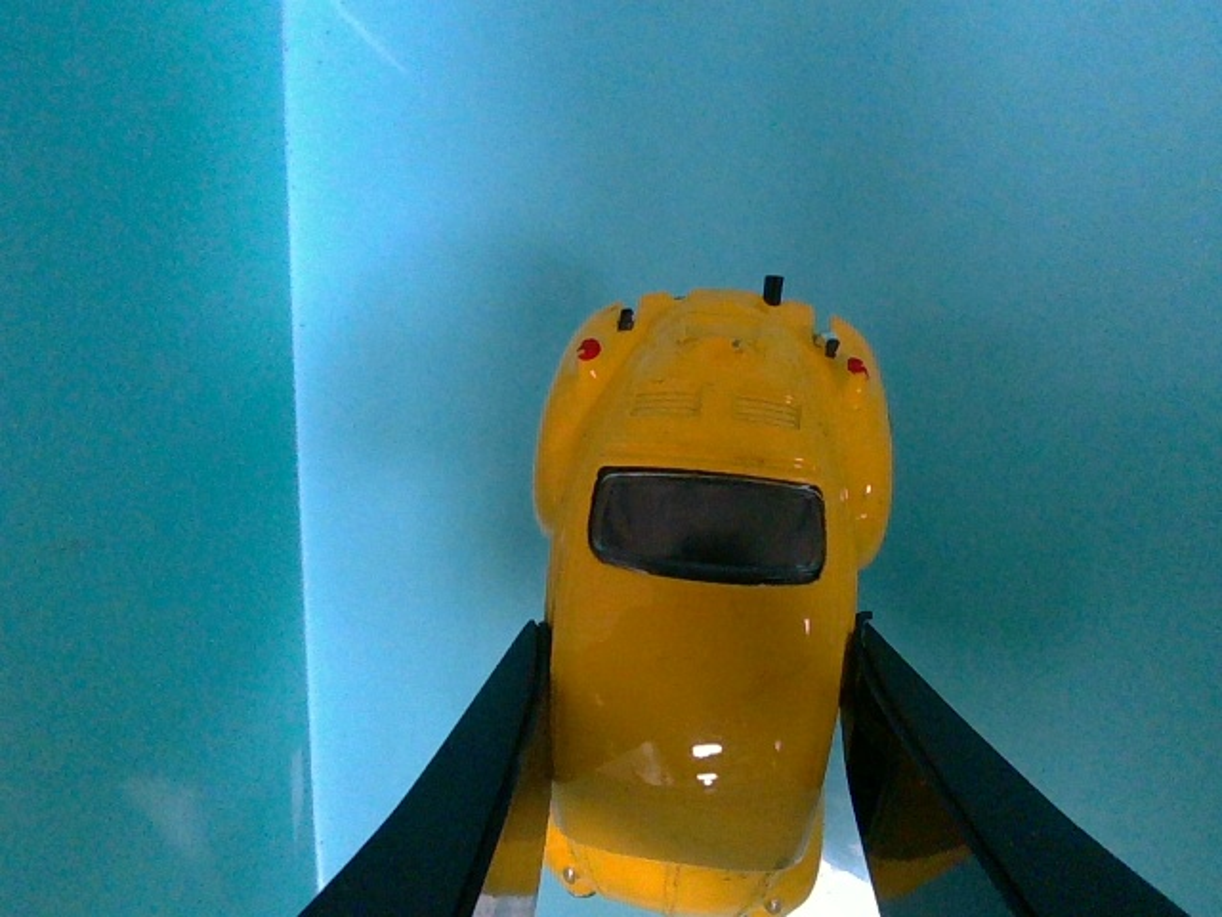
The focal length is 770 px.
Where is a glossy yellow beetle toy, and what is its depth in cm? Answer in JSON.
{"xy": [705, 575], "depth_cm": 8.1}
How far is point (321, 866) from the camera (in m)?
0.151
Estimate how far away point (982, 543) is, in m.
0.125
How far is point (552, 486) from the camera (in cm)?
9.4
